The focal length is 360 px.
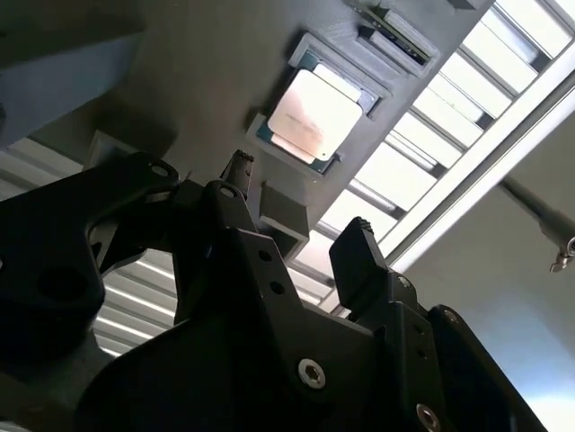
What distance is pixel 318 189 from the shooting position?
0.771 feet

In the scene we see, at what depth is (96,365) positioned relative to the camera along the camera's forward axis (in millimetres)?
62

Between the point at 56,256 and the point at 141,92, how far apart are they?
0.527 feet

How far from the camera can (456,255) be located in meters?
0.599

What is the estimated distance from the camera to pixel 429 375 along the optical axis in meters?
0.077

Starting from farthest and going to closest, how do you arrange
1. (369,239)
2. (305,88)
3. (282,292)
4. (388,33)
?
(305,88)
(388,33)
(369,239)
(282,292)

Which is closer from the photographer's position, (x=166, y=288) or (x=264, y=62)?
(x=264, y=62)

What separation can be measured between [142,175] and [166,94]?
11.9 centimetres

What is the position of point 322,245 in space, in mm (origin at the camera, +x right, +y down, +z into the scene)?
(27, 23, 269)

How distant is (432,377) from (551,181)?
0.516 meters

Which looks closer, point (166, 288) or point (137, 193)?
point (137, 193)

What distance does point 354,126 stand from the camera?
8.30 inches

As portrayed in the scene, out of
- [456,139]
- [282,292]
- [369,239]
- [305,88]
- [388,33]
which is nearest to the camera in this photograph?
[282,292]

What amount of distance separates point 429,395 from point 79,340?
6.8cm

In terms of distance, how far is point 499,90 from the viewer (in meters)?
0.210

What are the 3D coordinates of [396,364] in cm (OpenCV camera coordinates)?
(2.4, 3.2, 7.7)

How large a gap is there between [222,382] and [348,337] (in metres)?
0.033

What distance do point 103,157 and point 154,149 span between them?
1.53 inches

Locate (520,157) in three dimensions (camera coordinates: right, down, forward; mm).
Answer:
(154, -38, 232)

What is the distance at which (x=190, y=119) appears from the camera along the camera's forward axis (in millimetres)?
208

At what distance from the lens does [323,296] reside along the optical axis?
0.977 feet

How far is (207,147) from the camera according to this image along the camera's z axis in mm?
218

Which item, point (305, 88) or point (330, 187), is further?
point (330, 187)
